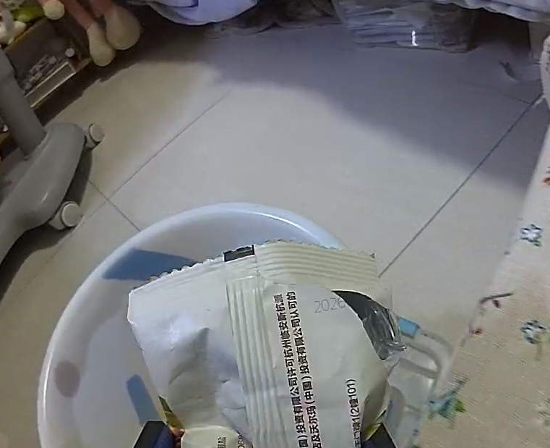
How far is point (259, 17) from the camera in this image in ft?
3.787

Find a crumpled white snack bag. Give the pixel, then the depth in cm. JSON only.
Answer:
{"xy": [261, 373], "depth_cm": 10.0}

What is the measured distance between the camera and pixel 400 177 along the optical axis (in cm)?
64.2

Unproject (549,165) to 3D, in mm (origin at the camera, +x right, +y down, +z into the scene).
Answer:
(131, -35, 186)

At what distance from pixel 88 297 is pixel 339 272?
0.180 metres

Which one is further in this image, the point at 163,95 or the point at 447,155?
the point at 163,95

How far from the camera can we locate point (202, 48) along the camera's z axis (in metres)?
1.234

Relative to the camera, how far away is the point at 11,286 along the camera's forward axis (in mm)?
862

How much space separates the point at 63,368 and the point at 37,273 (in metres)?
0.724

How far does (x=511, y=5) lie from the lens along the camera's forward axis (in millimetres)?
417

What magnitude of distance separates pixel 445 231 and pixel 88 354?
0.463 meters

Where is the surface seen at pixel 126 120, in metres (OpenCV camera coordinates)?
(-0.386, -0.286, 1.119)

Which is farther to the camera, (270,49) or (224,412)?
(270,49)

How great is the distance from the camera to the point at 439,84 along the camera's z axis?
29.82 inches

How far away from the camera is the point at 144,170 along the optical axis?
91.3cm

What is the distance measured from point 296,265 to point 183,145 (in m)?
0.843

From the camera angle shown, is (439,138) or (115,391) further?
(439,138)

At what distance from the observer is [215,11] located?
96.9 centimetres
